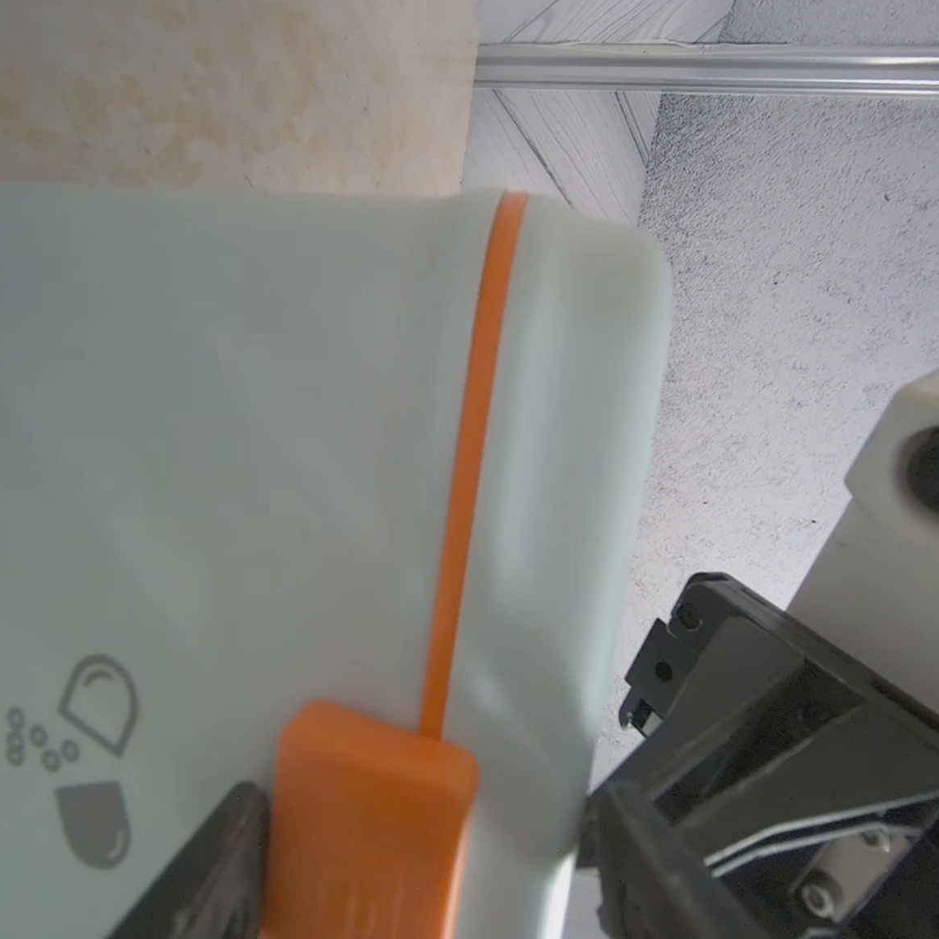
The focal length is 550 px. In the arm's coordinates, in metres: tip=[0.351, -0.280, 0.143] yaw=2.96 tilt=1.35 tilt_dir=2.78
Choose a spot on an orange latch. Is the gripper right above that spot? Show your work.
Orange latch: pixel (373, 821)
Going straight down, the gripper lands at: (40, 693)
Gap right in the image ≈ -0.013 m (as if seen from straight overhead; perspective puts the point's pixel right of the landing spot)
Gap up in the image ≈ 0.015 m (as if seen from straight overhead; perspective puts the point's pixel below the landing spot)
Image right, in the arm's axes = (cos(yaw), sin(yaw)) = (cos(2.96), sin(2.96)) = (-0.984, 0.181)
Image up, in the arm's axes = (-sin(yaw), cos(yaw)) = (-0.181, -0.984)
Move = gap right × image right + gap up × image up = -0.013 × (-0.984, 0.181) + 0.015 × (-0.181, -0.984) = (0.010, -0.017) m
Target = tip + move = (0.351, -0.280) + (0.010, -0.017) = (0.361, -0.297) m
Length of the move = √(0.010² + (-0.017)²) = 0.01972 m
Lined up (within 0.02 m)? 0.01972 < 0.02, so yes
